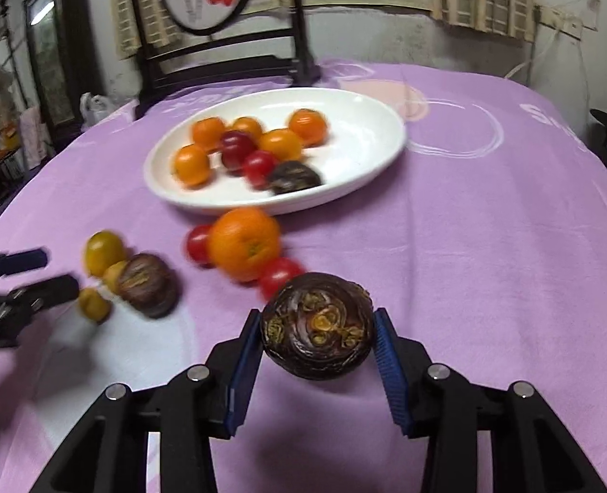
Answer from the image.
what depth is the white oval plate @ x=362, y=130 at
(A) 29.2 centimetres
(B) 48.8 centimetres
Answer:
A
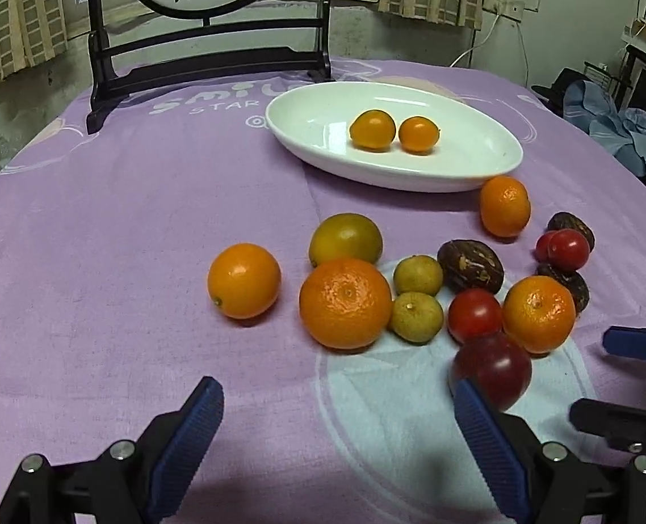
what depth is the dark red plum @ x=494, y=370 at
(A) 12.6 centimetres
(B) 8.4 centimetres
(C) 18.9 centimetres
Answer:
A
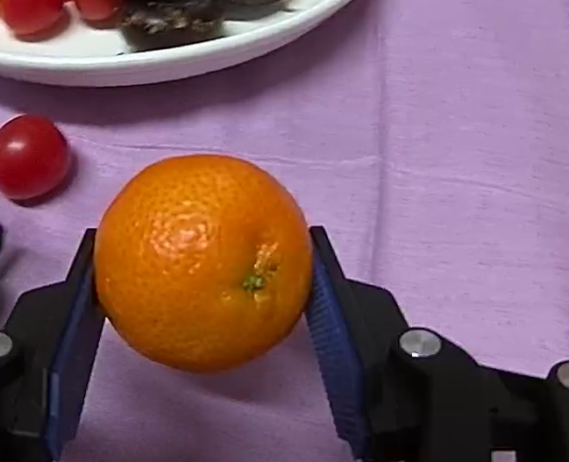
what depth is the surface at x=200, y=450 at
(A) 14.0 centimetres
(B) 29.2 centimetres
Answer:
A
